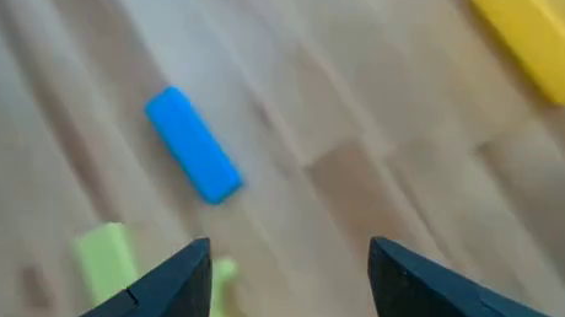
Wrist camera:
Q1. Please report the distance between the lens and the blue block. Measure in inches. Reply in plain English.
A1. 9.7 inches, roughly.

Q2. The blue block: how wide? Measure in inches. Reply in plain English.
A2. About 1.1 inches, judging by the image.

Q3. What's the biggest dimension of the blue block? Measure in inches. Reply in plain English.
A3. Maybe 3.0 inches.

